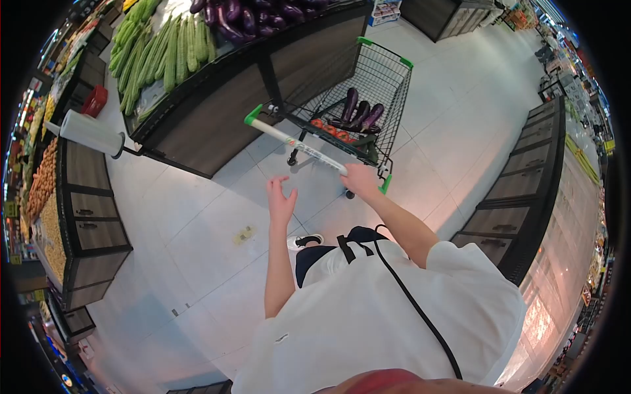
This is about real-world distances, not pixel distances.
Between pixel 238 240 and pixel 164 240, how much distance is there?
0.663 metres

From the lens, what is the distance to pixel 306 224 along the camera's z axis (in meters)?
1.475

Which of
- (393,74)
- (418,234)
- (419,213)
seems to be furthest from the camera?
(419,213)

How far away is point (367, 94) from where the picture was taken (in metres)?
1.098

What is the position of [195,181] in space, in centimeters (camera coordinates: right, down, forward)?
(-96.2, -16.0, 147.1)

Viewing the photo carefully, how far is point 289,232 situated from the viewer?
144.0 cm

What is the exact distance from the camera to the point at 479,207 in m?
1.394

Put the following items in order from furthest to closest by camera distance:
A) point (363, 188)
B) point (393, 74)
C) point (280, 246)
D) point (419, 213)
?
point (419, 213) → point (393, 74) → point (363, 188) → point (280, 246)

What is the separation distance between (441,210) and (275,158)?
4.714ft

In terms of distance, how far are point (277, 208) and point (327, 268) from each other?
0.211 m

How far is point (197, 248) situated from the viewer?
4.662 feet

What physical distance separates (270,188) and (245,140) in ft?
3.426

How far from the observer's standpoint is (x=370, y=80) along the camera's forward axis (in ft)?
3.543

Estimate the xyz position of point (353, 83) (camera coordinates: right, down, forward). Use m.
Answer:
(0.261, -0.739, 1.104)

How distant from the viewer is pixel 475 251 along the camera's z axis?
10.33 inches

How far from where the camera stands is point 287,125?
1457 mm

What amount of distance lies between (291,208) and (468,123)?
78.25 inches

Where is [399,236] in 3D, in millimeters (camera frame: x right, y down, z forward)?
(210, 87, 450)

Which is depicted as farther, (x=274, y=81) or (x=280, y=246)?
(x=274, y=81)

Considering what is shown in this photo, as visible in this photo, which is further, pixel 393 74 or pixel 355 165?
pixel 393 74

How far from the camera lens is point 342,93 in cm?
111.5

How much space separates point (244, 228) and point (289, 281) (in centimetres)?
114.3
